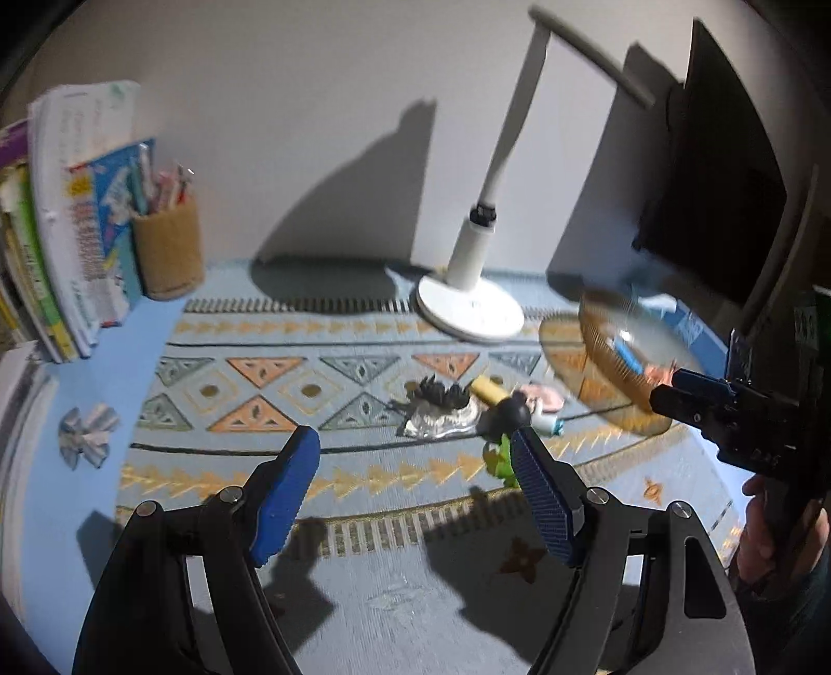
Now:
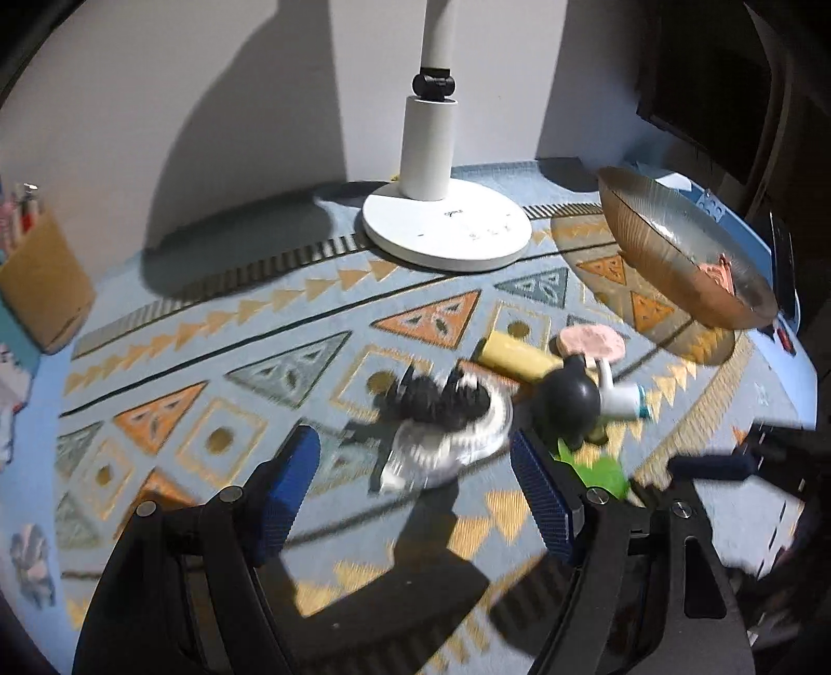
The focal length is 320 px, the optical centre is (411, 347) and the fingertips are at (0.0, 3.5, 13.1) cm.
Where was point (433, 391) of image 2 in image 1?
[442, 388]
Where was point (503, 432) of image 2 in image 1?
[473, 424]
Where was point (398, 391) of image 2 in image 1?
[424, 385]
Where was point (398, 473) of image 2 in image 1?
[415, 425]
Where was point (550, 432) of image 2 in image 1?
[499, 428]
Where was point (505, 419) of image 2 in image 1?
[475, 417]
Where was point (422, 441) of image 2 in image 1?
[430, 413]
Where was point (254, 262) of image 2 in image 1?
[342, 299]
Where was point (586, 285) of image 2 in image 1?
[551, 366]
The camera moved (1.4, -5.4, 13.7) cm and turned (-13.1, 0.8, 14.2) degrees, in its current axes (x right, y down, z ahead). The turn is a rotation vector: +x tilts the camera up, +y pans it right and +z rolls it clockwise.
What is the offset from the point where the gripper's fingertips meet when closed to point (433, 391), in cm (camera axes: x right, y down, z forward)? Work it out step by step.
Same point in image 1: (442, 388)
Lens distortion: small
Corrected for the turn = (442, 388) rotated by (13.1, -0.8, -14.2) degrees = (438, 307)
Shift in y = 307 − 391 = -84 px
Pixels from centre = 307 − 347 = -40 px
Depth = (focal length × move down − pixels from centre × move ahead) / shift = (320 × (-5.4) − (-40) × 13.7) / (-84) = (-1728 − (-548)) / (-84) = -1180 / (-84) = 14.0 cm
Right of the camera = (x − centre x) × depth / focal length = (433 − 411) × 14.0 / 320 = 1.0 cm
Down from the camera = (y − centre y) × depth / focal length = (391 − 347) × 14.0 / 320 = 1.9 cm
From the fingertips = (right, down, depth) − fingertips = (1.0, 1.9, 14.0) − (0.0, 3.5, 13.1) = (1.0, -1.6, 0.9) cm
Between the fingers? maybe
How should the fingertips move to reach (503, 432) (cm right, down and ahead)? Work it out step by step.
Same point in image 1: (473, 424)
Lens distortion: small
Corrected for the turn = (473, 424) rotated by (13.1, -0.8, -14.2) degrees = (475, 334)
Shift in y = 334 − 432 = -98 px
Pixels from centre = 334 − 347 = -13 px
Depth = (focal length × move down − pixels from centre × move ahead) / shift = (320 × (-5.4) − (-13) × 13.7) / (-98) = (-1728 − (-178.1)) / (-98) = -1549.9 / (-98) = 15.8 cm
Right of the camera ≈ 4.7 cm
Down from the camera ≈ 4.5 cm
From the fingertips = (right, down, depth) − fingertips = (4.7, 4.5, 15.8) − (0.0, 3.5, 13.1) = (4.7, 1.0, 2.7) cm
Between the fingers? no
